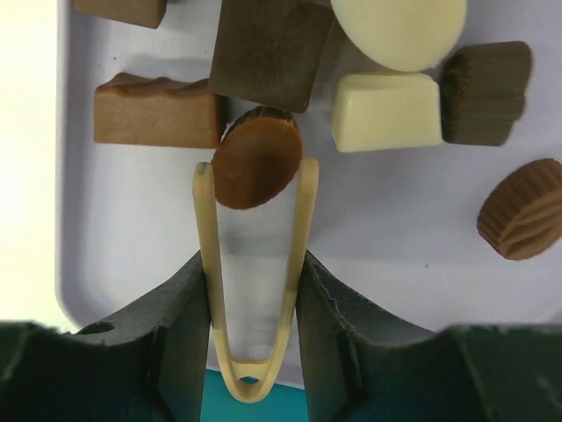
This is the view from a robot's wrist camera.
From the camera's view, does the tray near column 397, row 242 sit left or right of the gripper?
Right.
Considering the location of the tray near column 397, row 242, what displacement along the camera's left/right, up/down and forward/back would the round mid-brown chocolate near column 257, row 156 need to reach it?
Right 5.6 cm, down 2.8 cm, forward 4.1 cm.
